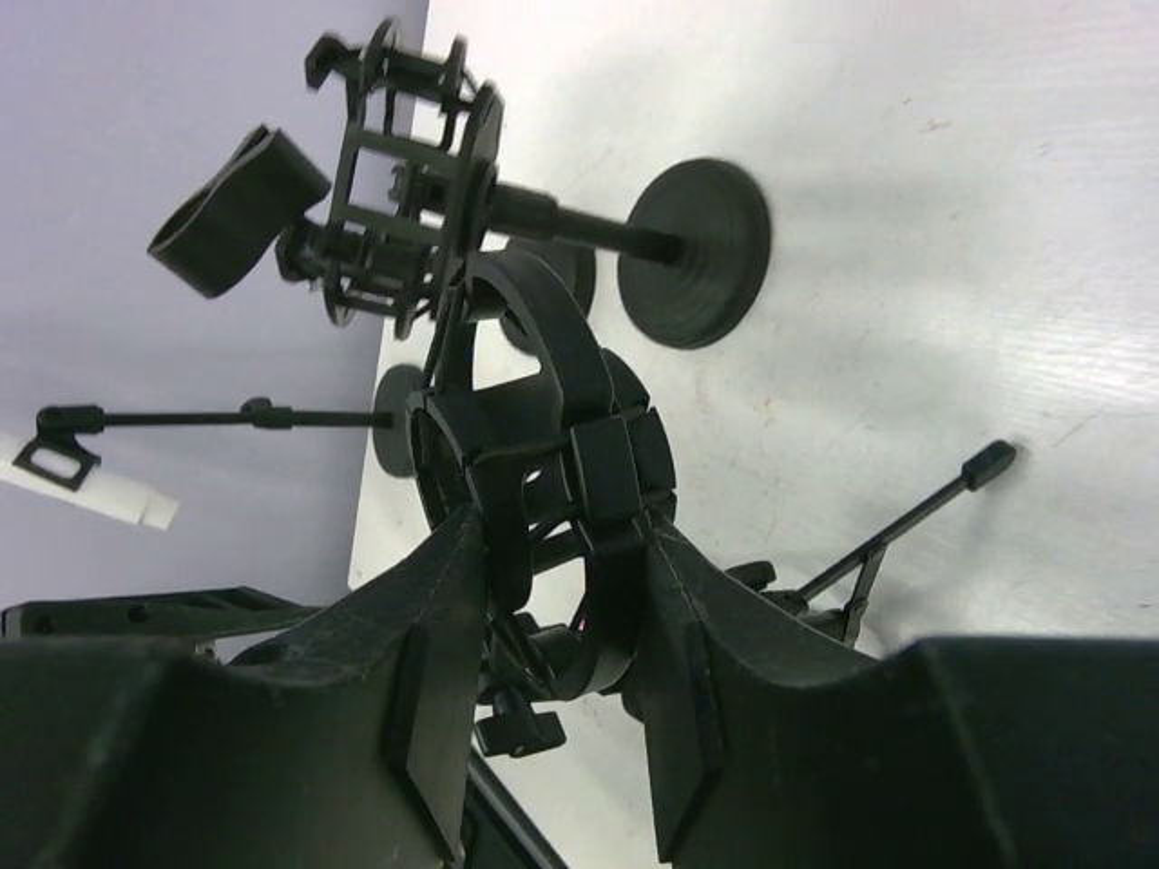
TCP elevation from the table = 0.221 m.
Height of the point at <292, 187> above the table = 0.199 m.
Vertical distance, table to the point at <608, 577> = 0.227 m.
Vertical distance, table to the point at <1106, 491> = 0.000 m.
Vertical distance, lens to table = 0.311 m.
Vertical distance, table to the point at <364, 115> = 0.214 m.
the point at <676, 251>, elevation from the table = 0.020 m.
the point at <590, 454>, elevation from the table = 0.228 m.
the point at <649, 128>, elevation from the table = 0.000 m.
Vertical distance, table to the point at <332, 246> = 0.232 m.
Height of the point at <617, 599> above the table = 0.224 m.
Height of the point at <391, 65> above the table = 0.224 m.
